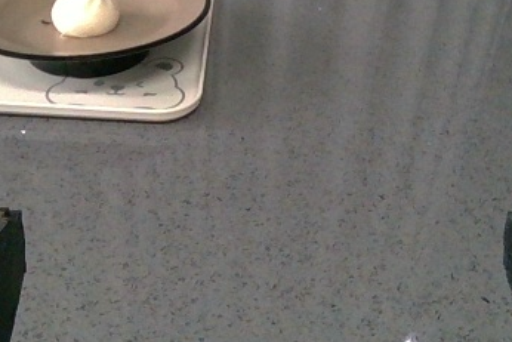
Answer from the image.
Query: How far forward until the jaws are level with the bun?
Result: That'd be 0.393 metres.
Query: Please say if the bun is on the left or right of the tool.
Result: Left for the bun.
